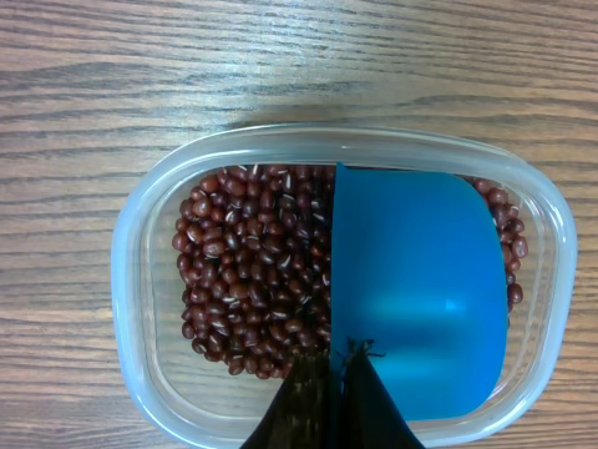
Q1. Tell me how much farther the gripper must advance to line up with the bowl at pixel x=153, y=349. I need it in cm. Number only.
A1. 3.8

Q2. gripper has to go right for the bowl? Answer yes or no.
A2. No

